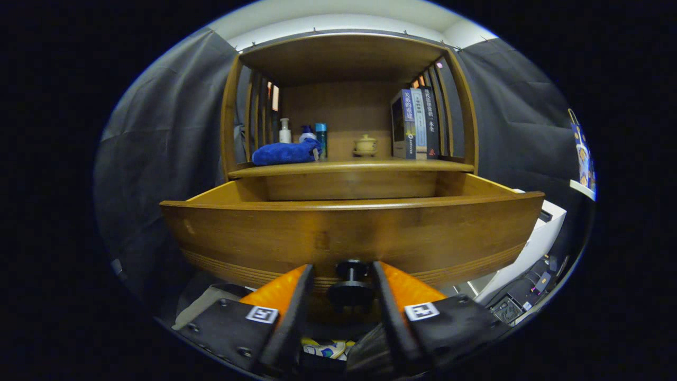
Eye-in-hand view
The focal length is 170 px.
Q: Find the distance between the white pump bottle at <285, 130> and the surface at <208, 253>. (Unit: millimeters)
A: Approximately 586 millimeters
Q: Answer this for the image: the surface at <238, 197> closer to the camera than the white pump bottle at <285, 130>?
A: Yes
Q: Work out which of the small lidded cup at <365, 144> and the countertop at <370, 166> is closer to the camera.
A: The countertop
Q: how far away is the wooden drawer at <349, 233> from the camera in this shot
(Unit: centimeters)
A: Approximately 13.9 centimeters
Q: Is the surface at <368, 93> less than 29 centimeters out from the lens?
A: No
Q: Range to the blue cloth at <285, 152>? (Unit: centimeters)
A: Approximately 42.3 centimeters
